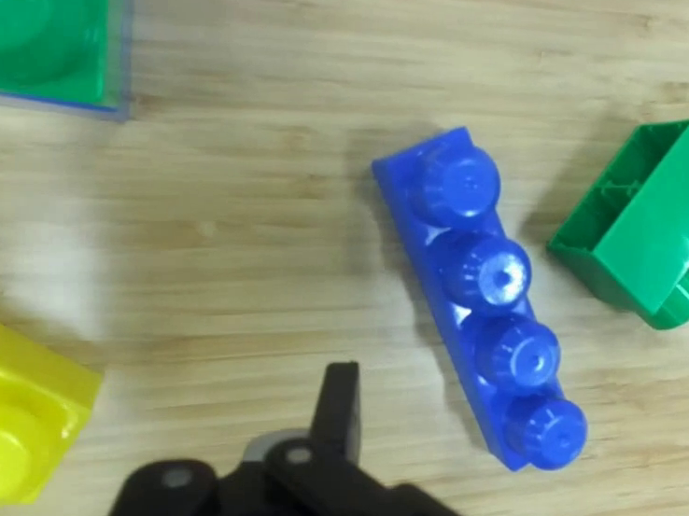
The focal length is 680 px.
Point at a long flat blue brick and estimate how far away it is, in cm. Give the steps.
Location: (491, 313)
Edge pixels: (422, 142), (559, 469)
Size in pixels = sqrt((559 - 422)^2 + (469 - 142)^2) = 355 px
Actual size ≈ 12.5 cm
Depth = focal length * actual size / size in pixels = 680 * 12.5 / 355 = 23.9 cm
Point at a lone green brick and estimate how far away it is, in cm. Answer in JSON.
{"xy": [661, 220], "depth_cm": 25.3}
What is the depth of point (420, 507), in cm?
9.4
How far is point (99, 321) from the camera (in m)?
0.217
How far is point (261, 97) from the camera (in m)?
0.221
